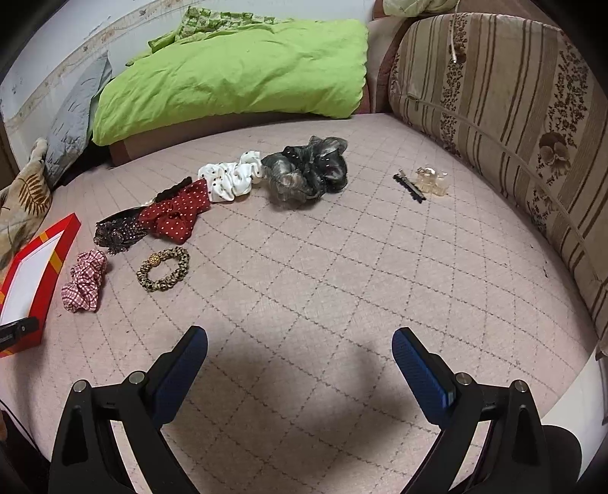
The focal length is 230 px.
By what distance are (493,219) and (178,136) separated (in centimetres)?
69.3

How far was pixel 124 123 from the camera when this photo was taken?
0.381m

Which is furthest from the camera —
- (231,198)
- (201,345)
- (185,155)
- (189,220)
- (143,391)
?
(185,155)

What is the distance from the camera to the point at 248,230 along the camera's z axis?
240mm

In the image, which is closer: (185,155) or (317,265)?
(317,265)

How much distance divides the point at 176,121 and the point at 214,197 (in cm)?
36.1

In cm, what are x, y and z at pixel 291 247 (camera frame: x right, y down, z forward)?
(-0.8, -1.5, 21.9)

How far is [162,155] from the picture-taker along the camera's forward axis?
17.41 inches

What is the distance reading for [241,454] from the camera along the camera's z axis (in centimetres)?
10.7

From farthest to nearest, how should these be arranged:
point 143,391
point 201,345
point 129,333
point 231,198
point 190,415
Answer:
point 231,198 > point 129,333 > point 190,415 > point 201,345 > point 143,391

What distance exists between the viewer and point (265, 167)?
0.829ft

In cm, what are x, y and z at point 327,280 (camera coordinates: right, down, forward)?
(2.3, 1.4, 18.9)

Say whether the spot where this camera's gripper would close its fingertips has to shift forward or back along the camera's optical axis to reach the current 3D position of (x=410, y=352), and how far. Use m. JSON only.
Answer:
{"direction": "back", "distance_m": 0.040}

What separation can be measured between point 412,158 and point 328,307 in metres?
0.312

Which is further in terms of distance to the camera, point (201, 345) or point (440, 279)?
point (440, 279)

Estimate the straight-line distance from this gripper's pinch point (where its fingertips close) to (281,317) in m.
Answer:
0.044

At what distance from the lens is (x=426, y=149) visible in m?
0.364

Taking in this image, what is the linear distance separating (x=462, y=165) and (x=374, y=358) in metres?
0.392

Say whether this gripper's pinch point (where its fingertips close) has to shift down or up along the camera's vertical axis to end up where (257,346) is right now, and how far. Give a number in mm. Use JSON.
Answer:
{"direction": "down", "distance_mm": 22}

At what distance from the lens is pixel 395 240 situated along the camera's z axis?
0.211 metres

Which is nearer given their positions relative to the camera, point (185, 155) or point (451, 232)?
point (451, 232)

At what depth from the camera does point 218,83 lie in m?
0.370

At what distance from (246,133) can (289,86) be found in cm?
14.4

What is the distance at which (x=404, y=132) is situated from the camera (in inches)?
16.56

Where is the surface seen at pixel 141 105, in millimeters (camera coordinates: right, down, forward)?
(-376, -376, 366)

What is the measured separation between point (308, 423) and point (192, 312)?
125mm

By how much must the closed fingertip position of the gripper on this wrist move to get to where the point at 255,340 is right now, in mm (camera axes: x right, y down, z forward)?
(-33, 19, 30)
